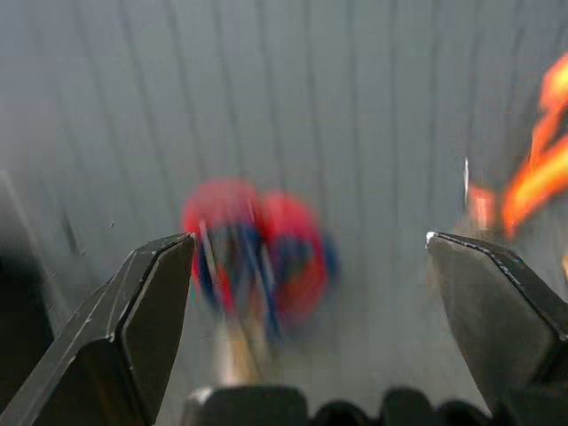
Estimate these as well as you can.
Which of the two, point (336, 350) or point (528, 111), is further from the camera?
Point (336, 350).
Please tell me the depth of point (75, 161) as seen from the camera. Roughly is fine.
8 in.
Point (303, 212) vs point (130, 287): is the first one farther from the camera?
Yes.
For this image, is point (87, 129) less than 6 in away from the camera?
No.
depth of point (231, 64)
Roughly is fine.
7 in.
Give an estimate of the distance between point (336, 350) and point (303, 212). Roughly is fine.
5 in.
